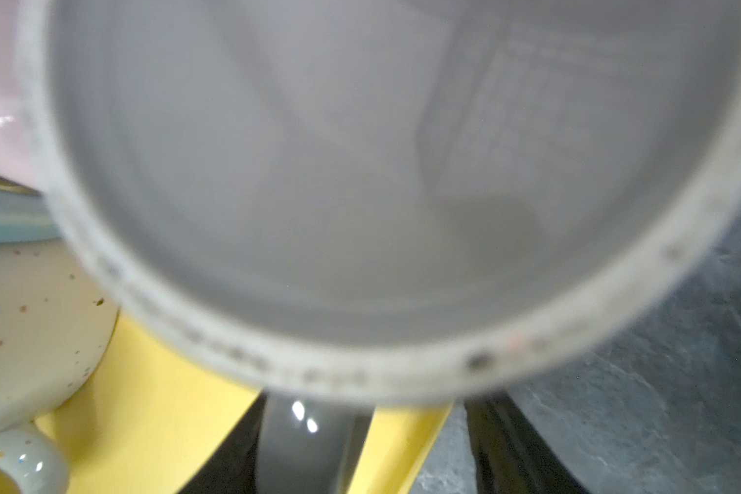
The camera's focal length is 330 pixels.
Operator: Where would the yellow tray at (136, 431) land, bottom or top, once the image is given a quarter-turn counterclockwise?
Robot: bottom
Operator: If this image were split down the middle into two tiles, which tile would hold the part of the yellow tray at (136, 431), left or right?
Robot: left
